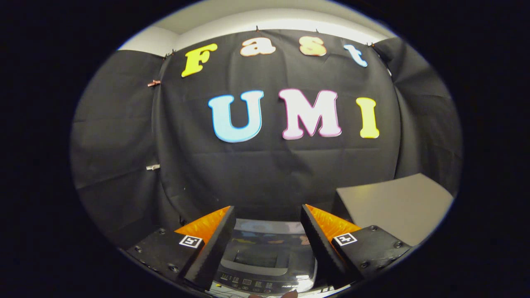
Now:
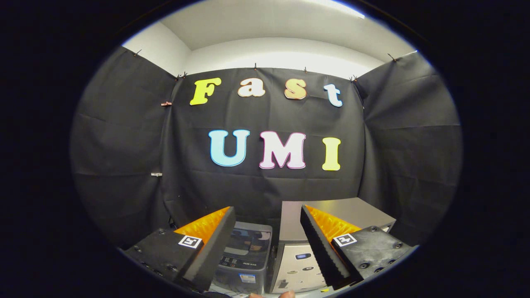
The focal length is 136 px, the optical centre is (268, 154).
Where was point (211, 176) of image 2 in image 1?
[219, 159]
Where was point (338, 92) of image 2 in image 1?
[359, 53]
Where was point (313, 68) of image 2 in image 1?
[324, 31]
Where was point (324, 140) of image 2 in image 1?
[358, 100]
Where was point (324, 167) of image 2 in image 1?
[361, 134]
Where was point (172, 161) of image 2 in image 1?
[169, 147]
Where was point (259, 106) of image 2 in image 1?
[271, 63]
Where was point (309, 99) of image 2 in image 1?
[330, 56]
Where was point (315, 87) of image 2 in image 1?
[334, 46]
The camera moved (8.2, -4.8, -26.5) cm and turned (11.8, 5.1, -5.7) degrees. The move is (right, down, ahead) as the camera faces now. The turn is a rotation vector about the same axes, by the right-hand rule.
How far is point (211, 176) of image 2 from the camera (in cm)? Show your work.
In image 1: (219, 159)
Lens distortion: too large to triangulate
Estimated depth ≈ 96.8 cm
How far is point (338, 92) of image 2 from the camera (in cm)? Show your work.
In image 1: (359, 53)
Lens distortion: too large to triangulate
Estimated depth ≈ 105.2 cm
